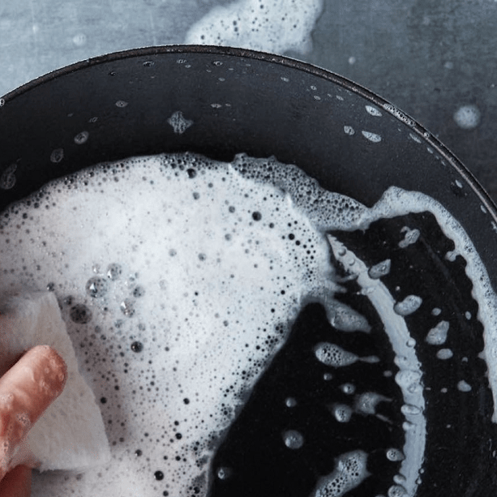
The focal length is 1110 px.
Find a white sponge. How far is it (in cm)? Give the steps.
Position in the image: (70, 409)
Opposite edges: (11, 298), (81, 469)
Apparent size = sqrt((81 - 11)**2 + (469 - 298)**2) = 185 px
Physical size ~ 7.6 cm
Depth = focal length * physical size / apparent size = 1110 * 7.6 / 185 = 45.6 cm
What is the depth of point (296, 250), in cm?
48.8
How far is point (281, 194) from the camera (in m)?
0.487
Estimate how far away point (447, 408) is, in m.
0.491
